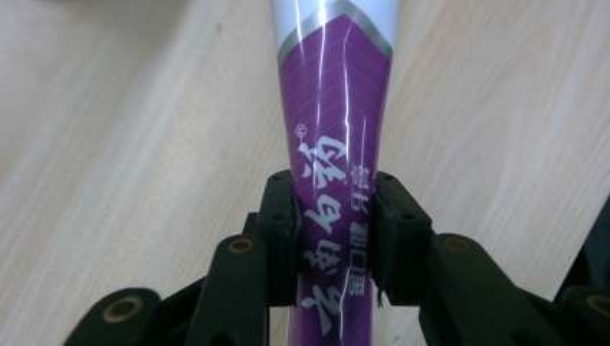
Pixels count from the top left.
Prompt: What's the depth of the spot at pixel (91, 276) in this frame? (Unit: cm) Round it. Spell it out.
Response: thirteen centimetres

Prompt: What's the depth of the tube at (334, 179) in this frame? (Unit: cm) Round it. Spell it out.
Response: seven centimetres

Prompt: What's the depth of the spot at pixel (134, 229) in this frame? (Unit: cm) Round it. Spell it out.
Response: thirteen centimetres

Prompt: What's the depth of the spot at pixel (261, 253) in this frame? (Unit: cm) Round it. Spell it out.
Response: seven centimetres

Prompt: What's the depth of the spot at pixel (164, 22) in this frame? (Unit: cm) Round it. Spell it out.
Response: thirteen centimetres

